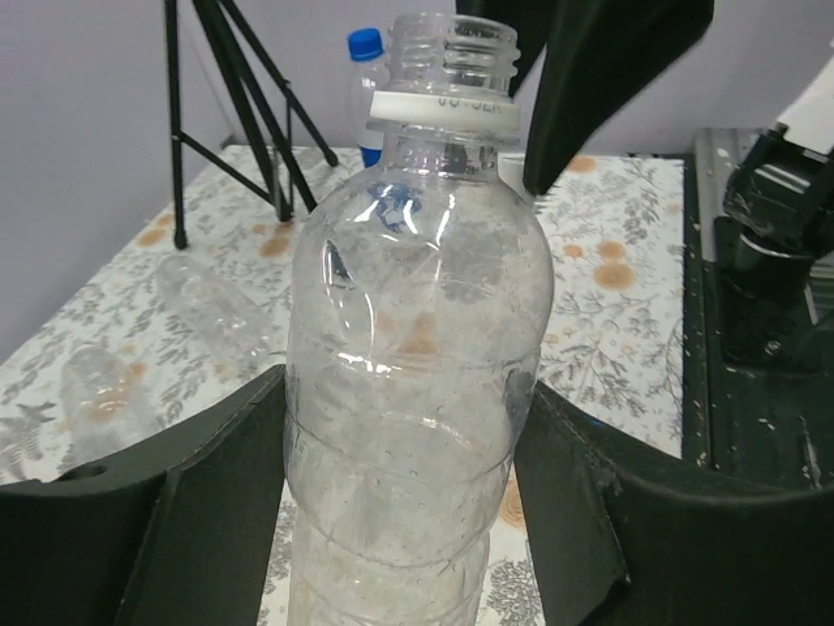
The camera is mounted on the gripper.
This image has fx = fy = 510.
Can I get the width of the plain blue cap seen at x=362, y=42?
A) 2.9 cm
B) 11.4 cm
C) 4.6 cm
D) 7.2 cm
A)
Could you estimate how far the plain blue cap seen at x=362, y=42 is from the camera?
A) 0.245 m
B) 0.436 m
B)
